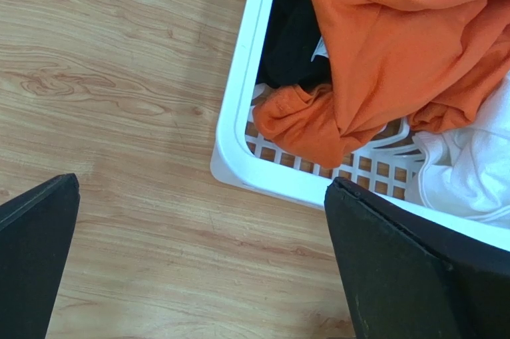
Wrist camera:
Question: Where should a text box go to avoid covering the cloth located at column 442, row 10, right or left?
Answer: Left

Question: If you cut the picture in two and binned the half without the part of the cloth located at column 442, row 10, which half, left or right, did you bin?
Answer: Left

